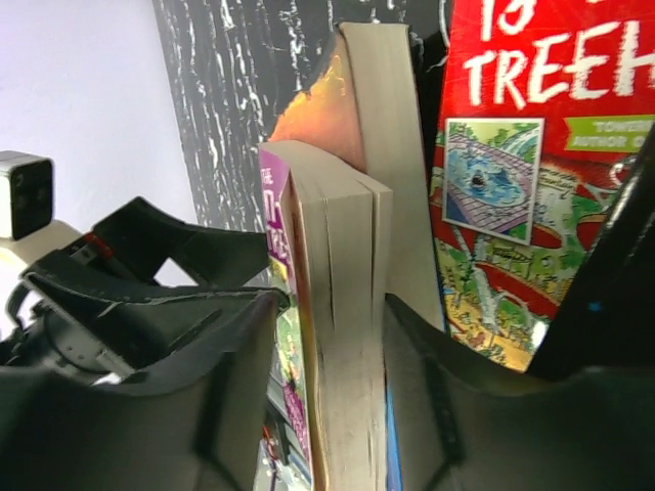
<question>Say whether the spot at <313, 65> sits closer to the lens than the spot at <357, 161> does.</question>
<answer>nope</answer>
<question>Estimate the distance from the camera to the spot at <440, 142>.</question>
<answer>~148 millimeters</answer>
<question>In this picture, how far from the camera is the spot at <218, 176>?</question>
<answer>~532 millimeters</answer>
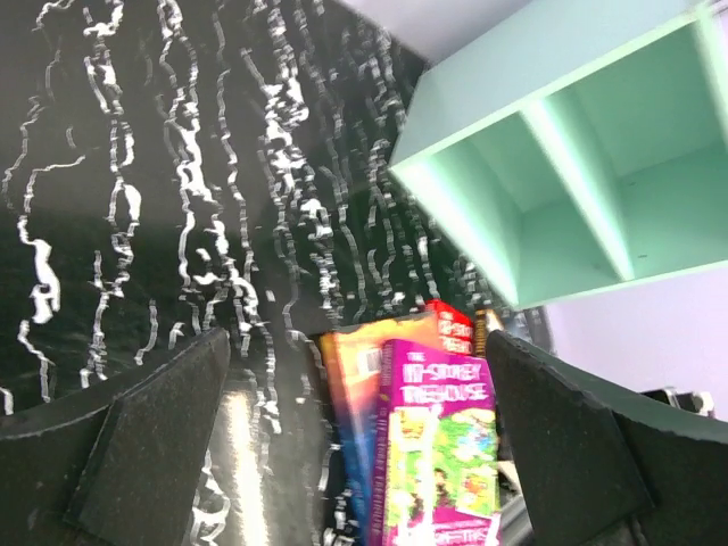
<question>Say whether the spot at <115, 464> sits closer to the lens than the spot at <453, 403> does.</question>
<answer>yep</answer>
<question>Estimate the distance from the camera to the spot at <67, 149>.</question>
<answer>~300 millimeters</answer>
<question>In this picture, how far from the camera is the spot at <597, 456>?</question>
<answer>~81 millimeters</answer>
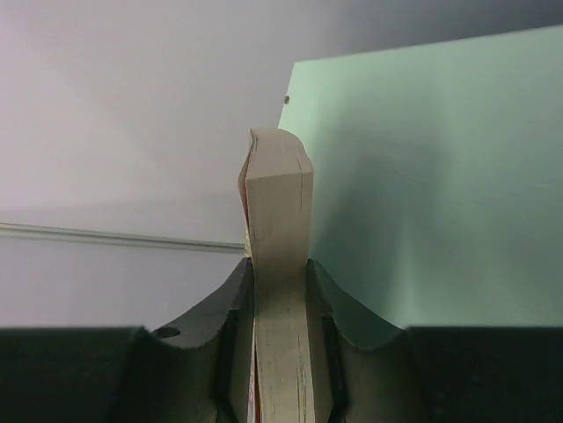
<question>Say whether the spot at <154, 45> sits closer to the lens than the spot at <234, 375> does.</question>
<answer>nope</answer>
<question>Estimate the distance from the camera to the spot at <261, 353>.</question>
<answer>~146 millimeters</answer>
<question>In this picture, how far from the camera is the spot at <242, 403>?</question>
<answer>~96 millimeters</answer>
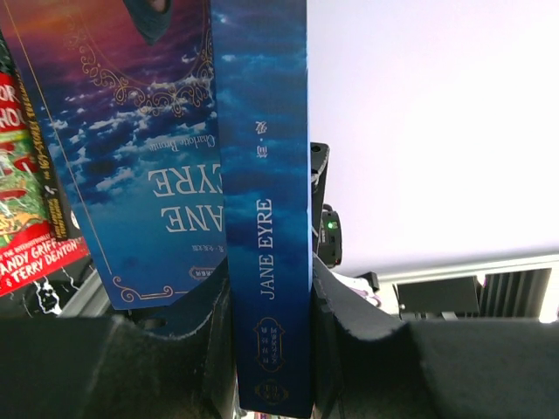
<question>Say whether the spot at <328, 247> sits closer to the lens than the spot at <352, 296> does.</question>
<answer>nope</answer>
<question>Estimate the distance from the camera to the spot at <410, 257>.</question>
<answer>~827 millimeters</answer>
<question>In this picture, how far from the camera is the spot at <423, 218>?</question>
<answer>~774 millimeters</answer>
